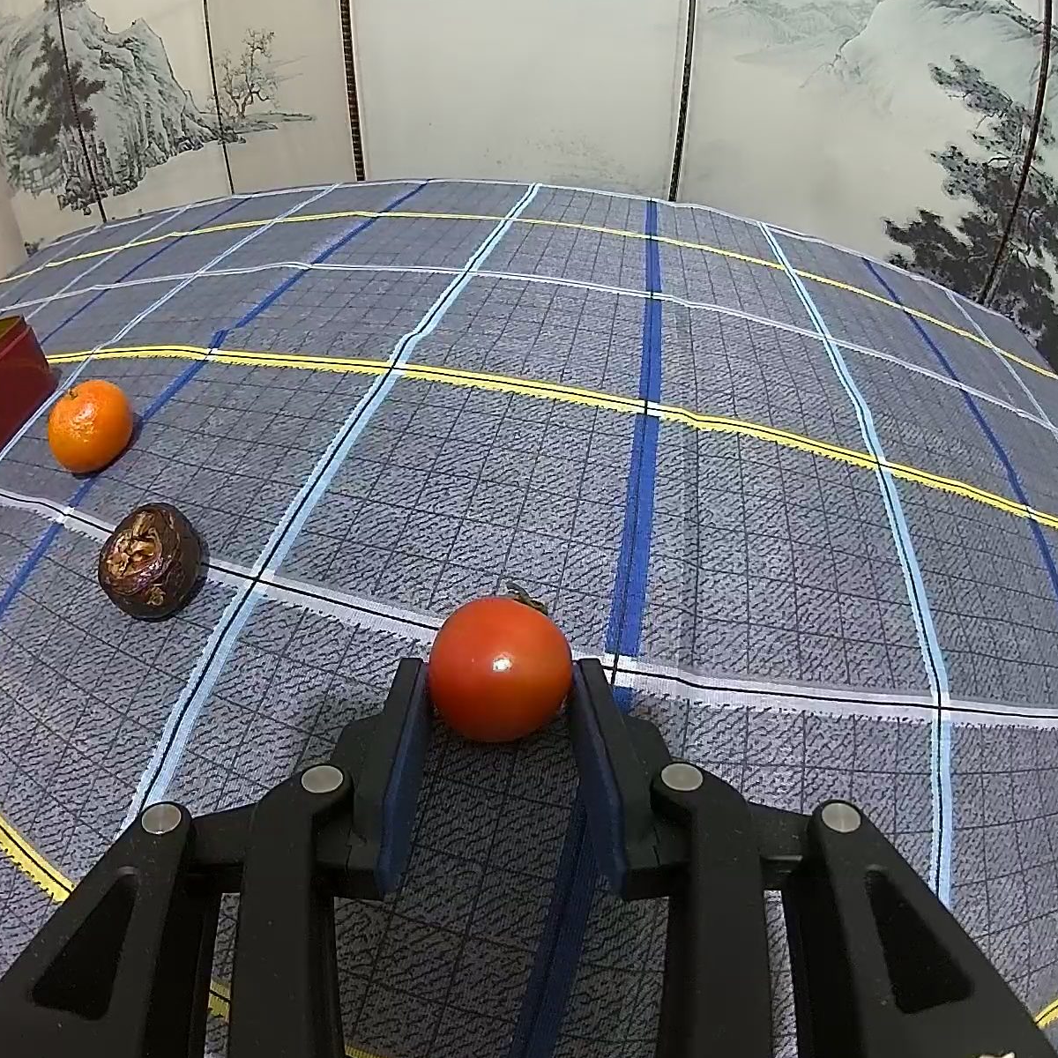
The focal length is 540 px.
To make the orange seen at (91,422) as far from the camera as the red tomato seen at (502,665), which way would the orange seen at (91,422) need to move, away from the camera or toward the camera?
a. toward the camera b. away from the camera
Answer:
a
Numbering the items starting from the image's right edge, which gets number 1, the orange seen at (91,422) or the red tomato seen at (502,665)?
a. the orange b. the red tomato
Answer:
b
Were the wrist camera rolled upside down about its lens axis, would the orange seen at (91,422) show up to the right or left of the red tomato seen at (502,665)?
a. right b. left
Answer:
a
